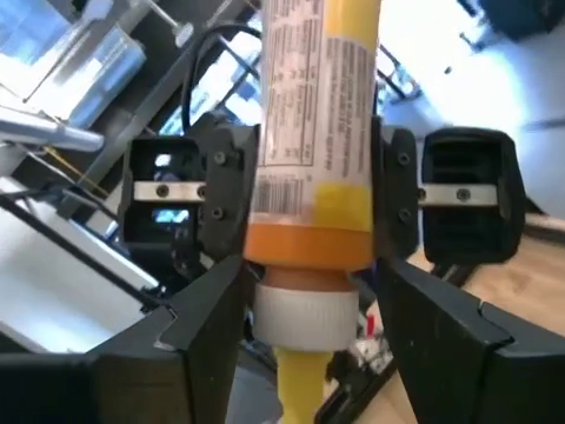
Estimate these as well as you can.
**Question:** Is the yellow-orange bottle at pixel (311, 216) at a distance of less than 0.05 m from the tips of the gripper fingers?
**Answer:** yes

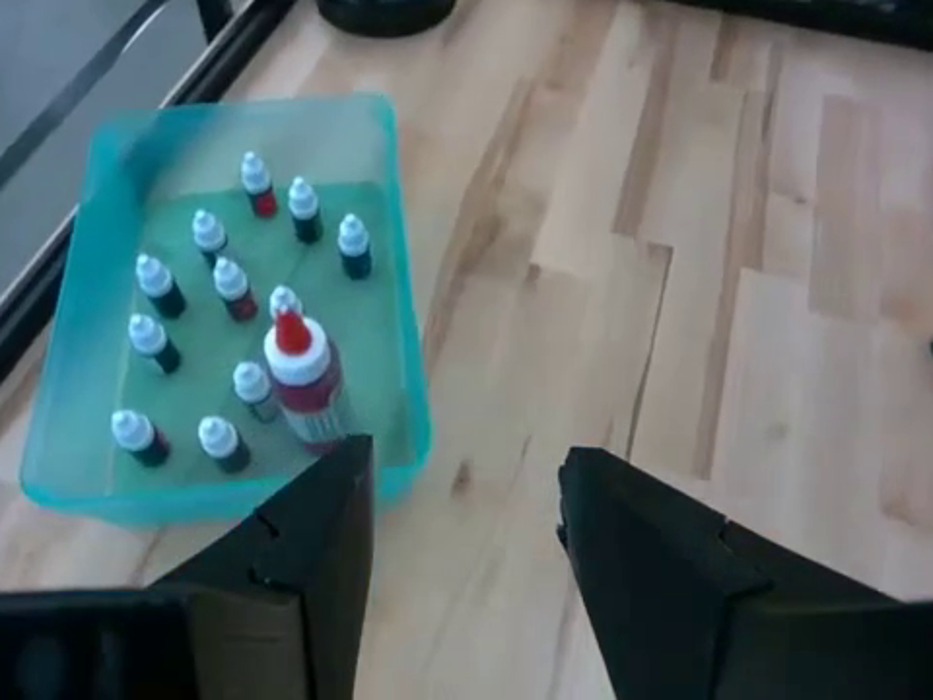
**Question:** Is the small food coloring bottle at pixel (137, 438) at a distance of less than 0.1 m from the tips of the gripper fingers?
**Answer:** no

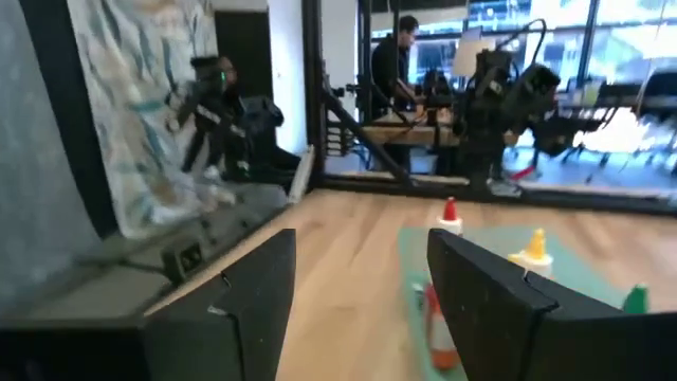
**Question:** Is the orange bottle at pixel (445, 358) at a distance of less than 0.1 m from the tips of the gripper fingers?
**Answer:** no

